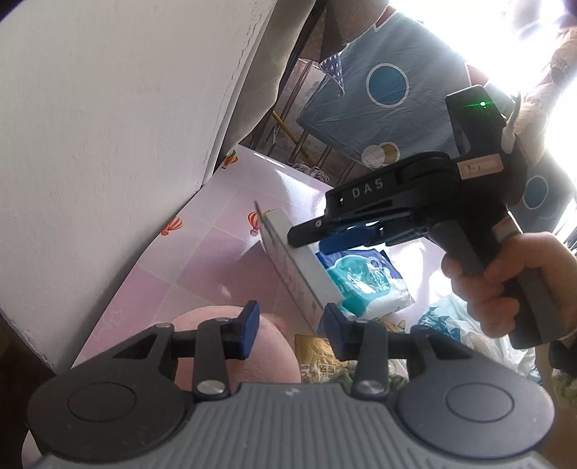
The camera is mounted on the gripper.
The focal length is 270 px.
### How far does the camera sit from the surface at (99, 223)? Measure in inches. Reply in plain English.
About 6 in from the camera.

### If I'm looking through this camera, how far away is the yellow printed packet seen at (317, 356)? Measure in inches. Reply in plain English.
Estimated at 8 in.

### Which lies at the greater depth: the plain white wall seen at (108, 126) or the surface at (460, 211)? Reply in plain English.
The surface at (460, 211) sits farther back.

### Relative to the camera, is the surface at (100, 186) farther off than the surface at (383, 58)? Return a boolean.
false

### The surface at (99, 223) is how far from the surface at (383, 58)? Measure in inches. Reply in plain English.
Roughly 52 in.

